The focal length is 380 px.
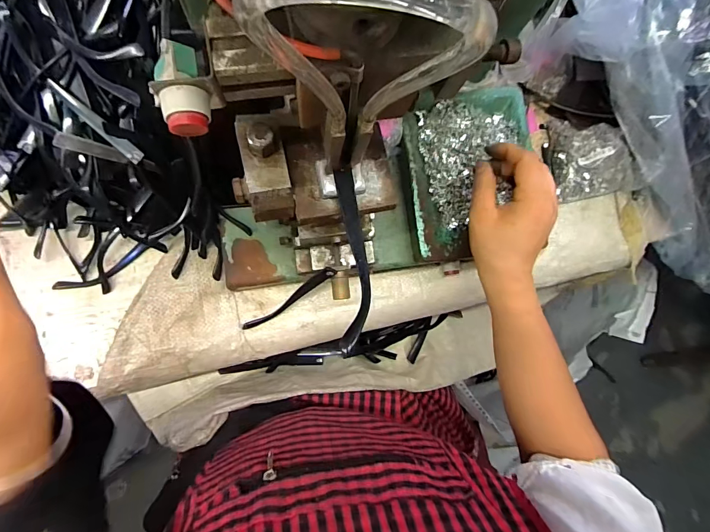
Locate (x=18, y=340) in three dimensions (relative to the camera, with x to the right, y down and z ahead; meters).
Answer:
(-0.173, 0.038, 0.194)

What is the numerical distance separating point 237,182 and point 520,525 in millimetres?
331

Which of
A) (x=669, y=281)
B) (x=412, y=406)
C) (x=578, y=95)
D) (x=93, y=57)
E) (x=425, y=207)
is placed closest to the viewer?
(x=93, y=57)

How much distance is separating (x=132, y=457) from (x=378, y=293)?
1.467 ft

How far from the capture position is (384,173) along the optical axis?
0.30 metres

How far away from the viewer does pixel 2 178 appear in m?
0.42

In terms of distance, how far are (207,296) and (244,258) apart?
73 mm

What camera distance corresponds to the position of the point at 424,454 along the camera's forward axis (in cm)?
32.9

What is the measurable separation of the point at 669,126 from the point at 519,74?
0.23 m

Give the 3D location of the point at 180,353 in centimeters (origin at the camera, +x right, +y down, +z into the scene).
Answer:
(-20.1, 10.1, 43.5)

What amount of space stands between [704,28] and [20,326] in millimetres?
736

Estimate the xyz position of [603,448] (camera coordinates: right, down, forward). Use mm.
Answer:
(242, 178, 368)

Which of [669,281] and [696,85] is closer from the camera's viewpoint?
[696,85]

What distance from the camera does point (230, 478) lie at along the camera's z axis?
30.7 cm

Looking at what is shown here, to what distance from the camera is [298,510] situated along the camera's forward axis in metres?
0.27

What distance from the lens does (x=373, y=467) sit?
297mm

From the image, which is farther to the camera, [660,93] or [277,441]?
[660,93]

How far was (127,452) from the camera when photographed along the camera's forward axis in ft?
1.83

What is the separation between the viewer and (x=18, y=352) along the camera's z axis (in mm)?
194

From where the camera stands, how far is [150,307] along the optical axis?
435mm

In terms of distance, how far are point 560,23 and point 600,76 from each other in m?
0.14

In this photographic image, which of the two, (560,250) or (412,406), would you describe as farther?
(560,250)

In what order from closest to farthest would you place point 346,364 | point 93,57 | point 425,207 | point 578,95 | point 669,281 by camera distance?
1. point 93,57
2. point 425,207
3. point 346,364
4. point 578,95
5. point 669,281
